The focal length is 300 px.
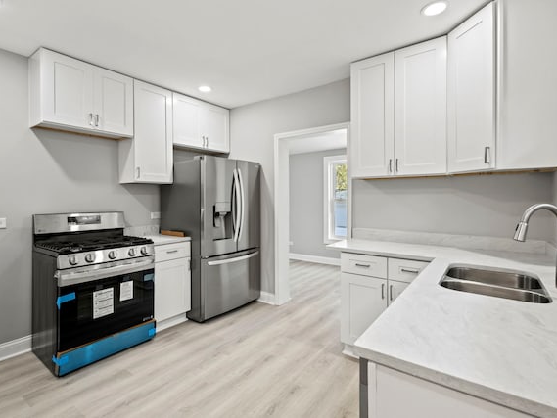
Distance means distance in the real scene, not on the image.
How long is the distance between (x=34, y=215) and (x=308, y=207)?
186 inches

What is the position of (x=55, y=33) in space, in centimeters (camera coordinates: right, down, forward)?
(-174, -137, 230)

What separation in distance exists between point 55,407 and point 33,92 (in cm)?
251

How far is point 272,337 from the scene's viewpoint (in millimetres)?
2923

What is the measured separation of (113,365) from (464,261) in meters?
2.73

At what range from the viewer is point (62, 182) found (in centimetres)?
287

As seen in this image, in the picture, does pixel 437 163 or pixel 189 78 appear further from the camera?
pixel 189 78

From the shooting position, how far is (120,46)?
252 cm

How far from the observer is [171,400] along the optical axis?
78.4 inches

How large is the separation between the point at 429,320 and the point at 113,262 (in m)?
2.44

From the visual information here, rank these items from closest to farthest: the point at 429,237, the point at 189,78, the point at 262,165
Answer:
the point at 429,237 < the point at 189,78 < the point at 262,165

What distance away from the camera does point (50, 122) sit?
8.25 ft

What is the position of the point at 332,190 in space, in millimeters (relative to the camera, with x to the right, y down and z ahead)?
(1096, -380, 6186)

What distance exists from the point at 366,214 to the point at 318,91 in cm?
153

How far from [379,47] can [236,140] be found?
86.3 inches

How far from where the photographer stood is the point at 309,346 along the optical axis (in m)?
2.75

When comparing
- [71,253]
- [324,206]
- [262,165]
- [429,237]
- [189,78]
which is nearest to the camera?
[71,253]

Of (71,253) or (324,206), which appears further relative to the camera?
(324,206)

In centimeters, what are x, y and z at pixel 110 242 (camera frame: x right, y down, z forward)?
(-159, 31, 280)

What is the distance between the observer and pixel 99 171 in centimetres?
315

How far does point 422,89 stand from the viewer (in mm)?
2500

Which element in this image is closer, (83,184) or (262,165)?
(83,184)

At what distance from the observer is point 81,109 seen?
2701 millimetres
